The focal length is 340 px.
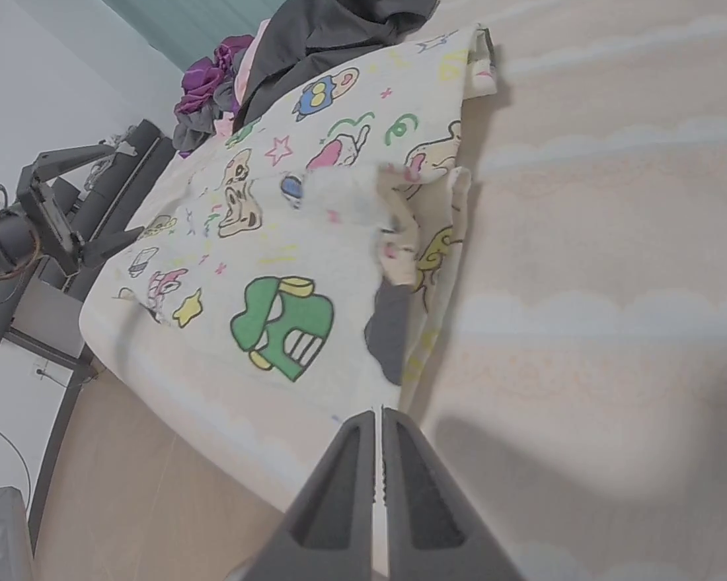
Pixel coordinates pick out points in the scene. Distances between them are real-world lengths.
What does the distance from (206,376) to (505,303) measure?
18.0 cm

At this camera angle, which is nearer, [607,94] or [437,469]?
[437,469]

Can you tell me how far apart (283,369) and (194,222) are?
0.509ft

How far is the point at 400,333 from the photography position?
11.6 cm

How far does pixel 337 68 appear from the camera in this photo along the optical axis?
21.5 cm

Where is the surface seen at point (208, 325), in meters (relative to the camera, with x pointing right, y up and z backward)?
(-0.077, -0.019, -0.164)

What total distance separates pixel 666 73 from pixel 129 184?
7.812 ft

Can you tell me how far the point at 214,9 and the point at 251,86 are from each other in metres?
1.947

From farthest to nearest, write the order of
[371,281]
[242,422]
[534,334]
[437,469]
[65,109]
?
1. [65,109]
2. [242,422]
3. [371,281]
4. [534,334]
5. [437,469]

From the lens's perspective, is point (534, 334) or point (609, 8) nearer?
point (534, 334)

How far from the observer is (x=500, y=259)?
0.122 meters

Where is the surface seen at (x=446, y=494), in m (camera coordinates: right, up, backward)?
(0.016, -0.041, -0.063)

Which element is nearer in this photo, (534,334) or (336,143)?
(534,334)

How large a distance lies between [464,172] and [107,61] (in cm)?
259.2

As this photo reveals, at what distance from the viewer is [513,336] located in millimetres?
108

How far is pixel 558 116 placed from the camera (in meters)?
0.131

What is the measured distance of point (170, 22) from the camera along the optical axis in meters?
1.572

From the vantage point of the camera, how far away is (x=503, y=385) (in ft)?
0.339

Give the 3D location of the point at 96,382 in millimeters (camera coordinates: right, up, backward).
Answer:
(-1710, -645, -1865)

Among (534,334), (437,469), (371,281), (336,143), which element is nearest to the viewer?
(437,469)

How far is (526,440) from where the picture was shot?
92 mm

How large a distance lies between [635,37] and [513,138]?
0.313 feet

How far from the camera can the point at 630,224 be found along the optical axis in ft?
0.313
